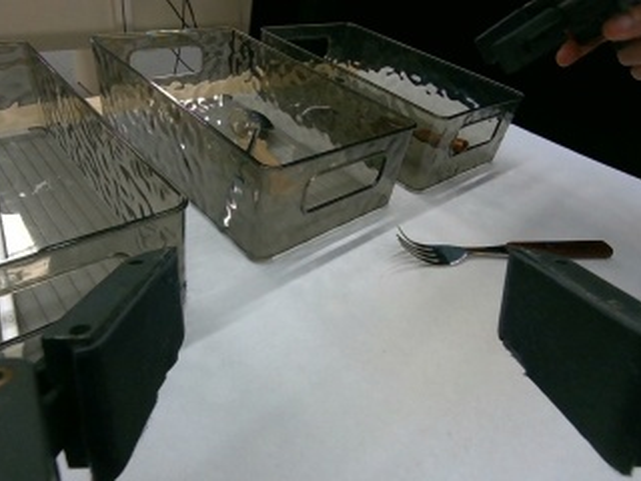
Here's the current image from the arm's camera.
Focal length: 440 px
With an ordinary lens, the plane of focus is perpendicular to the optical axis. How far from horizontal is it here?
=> 52°
